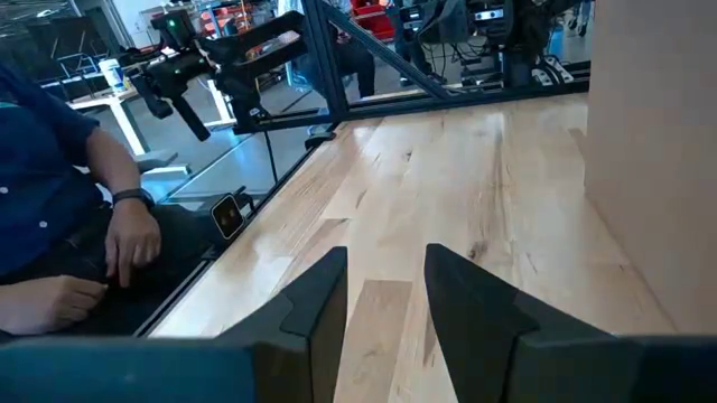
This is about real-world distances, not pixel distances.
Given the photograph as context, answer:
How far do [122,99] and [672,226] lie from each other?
3068 millimetres

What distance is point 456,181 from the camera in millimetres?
445

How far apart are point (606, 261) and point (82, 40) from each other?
11.106 feet

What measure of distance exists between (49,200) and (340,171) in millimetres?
473

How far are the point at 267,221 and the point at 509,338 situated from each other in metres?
0.434

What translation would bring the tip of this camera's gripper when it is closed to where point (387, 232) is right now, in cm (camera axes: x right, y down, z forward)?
(2.2, 1.2, 27.6)

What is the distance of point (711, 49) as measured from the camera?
167 millimetres

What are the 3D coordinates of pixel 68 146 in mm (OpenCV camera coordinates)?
(-503, -100, 628)

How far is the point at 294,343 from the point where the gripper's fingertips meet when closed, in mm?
62

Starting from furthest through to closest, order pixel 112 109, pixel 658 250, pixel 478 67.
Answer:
pixel 112 109 > pixel 478 67 > pixel 658 250

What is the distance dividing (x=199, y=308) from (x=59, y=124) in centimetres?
50.0

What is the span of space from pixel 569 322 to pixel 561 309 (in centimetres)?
22.7

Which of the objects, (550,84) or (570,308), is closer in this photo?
(570,308)

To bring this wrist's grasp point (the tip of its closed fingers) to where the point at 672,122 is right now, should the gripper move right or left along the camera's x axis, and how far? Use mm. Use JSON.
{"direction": "right", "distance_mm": 166}

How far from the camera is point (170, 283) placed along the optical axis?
15.75 inches

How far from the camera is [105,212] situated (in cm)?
66.2

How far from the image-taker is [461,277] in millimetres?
81

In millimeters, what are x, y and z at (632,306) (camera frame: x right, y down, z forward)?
(186, 69, 243)

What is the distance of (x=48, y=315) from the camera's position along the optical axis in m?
0.437

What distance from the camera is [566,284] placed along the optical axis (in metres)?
0.271

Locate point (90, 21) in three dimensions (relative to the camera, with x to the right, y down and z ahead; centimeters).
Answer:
(-192.4, -131.2, 259.5)

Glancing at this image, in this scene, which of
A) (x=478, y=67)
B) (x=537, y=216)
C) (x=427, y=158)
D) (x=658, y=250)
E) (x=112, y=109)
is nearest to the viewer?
(x=658, y=250)

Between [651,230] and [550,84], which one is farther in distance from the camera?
[550,84]

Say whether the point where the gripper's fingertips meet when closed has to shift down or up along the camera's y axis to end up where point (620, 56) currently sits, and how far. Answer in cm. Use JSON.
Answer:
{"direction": "up", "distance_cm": 12.1}

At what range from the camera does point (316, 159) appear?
2.048ft

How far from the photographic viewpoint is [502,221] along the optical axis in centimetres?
35.6

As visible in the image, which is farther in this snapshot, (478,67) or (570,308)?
(478,67)
